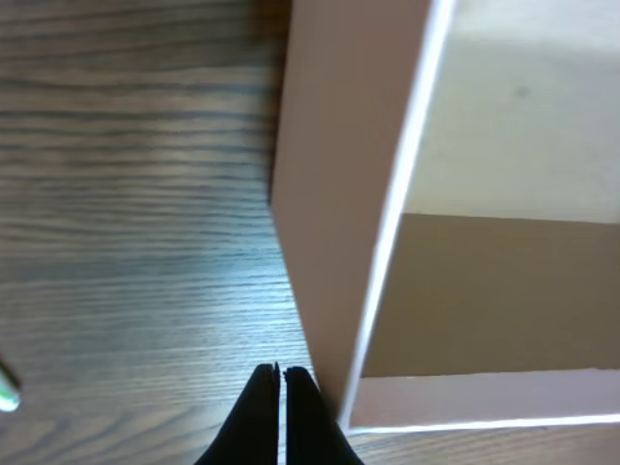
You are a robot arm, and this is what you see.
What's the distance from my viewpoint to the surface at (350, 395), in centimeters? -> 8.5 centimeters
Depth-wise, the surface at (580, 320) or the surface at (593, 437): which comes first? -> The surface at (580, 320)
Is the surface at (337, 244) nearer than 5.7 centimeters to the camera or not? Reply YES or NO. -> NO
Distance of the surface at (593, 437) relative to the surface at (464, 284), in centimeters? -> 23.7 centimeters
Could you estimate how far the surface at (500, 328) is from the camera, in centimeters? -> 12.9 centimeters
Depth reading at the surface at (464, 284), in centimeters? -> 14.5 centimeters
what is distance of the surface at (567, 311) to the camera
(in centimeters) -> 14.3 centimeters
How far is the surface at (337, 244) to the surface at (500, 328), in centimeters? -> 7.0 centimeters
